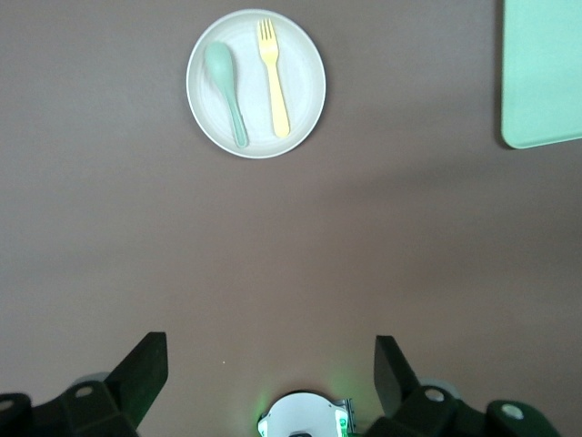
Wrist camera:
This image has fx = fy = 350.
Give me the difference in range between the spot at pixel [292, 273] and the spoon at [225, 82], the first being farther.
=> 0.114 metres
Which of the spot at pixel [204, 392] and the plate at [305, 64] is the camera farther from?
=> the spot at pixel [204, 392]
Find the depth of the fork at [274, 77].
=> 0.509 metres
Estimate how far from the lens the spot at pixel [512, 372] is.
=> 0.697 metres
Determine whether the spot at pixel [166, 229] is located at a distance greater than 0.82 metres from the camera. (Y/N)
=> N
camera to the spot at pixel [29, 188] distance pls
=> 0.557 metres
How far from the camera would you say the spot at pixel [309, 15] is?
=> 0.491 metres
